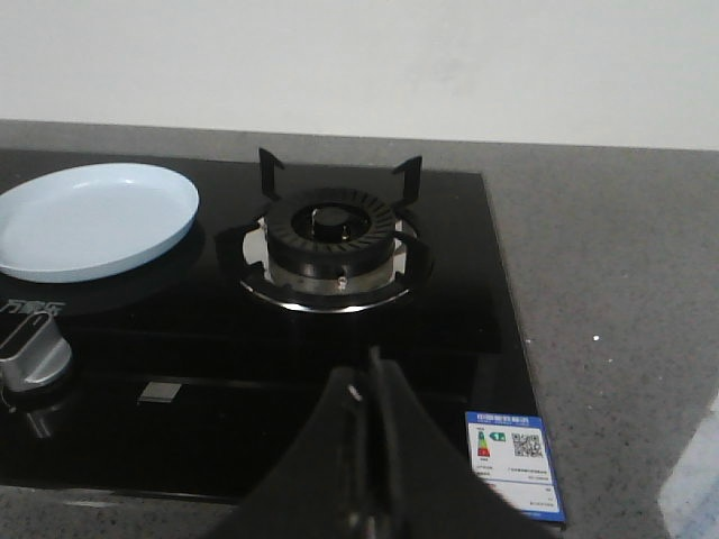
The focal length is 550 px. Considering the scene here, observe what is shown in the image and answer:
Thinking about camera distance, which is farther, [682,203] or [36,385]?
[682,203]

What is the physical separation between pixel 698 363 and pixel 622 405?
0.078 metres

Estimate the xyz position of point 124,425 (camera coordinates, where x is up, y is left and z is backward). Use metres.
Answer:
(-0.101, 0.138, -0.332)

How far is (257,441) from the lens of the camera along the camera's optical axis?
0.324 m

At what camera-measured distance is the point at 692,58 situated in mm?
644

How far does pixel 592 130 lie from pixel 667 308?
336mm

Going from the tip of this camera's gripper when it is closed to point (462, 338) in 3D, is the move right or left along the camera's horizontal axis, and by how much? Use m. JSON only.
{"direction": "right", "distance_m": 0.073}

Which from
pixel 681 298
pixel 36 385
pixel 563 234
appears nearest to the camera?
pixel 36 385

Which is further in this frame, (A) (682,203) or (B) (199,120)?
(B) (199,120)

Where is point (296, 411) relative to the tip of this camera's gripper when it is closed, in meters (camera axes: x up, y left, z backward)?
(-0.064, 0.040, -0.225)

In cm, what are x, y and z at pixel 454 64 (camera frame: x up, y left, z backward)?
(23.0, -11.8, -66.5)

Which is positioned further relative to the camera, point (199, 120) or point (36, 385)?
point (199, 120)

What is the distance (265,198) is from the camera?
1.833 feet

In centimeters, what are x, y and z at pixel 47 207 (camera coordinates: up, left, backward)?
(4.6, 29.0, -52.6)

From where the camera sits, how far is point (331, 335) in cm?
39.5

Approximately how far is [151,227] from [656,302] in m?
0.433

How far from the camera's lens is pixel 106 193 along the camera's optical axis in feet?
1.808

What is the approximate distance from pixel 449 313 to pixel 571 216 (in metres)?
0.213

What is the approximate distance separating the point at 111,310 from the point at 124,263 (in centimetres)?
4.1

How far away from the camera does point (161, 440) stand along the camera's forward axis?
1.064 feet

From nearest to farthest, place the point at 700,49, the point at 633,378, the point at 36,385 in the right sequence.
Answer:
the point at 36,385 → the point at 633,378 → the point at 700,49

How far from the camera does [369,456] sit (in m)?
0.098

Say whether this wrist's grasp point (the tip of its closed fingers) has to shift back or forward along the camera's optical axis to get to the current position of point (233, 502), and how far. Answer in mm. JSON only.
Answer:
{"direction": "forward", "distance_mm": 181}

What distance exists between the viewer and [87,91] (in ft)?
2.345

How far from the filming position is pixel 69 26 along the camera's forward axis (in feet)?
2.189

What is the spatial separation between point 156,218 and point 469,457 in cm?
35.2

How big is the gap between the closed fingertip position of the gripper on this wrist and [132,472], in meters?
0.246
